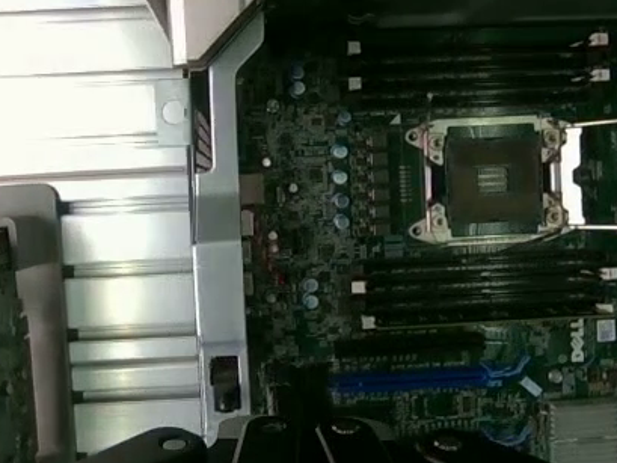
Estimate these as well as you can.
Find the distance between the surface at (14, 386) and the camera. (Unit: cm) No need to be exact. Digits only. 32
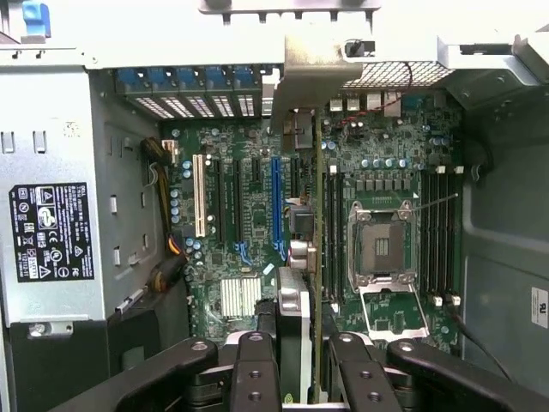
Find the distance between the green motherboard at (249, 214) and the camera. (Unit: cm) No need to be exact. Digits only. 37
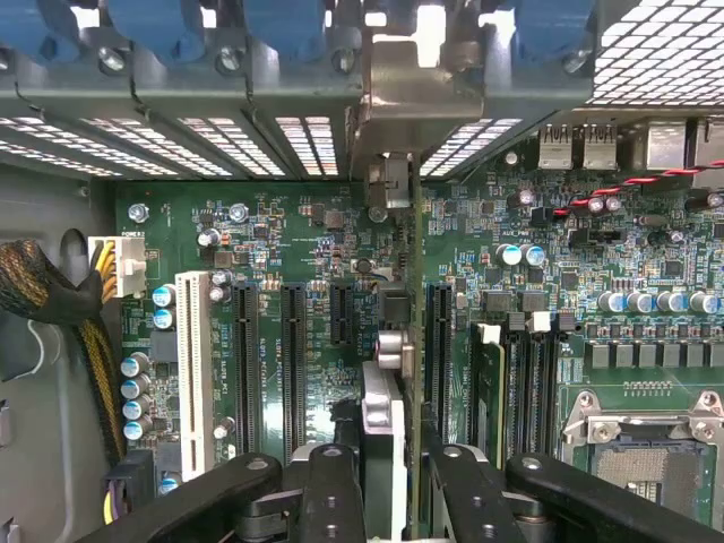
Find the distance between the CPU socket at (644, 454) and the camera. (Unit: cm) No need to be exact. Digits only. 20
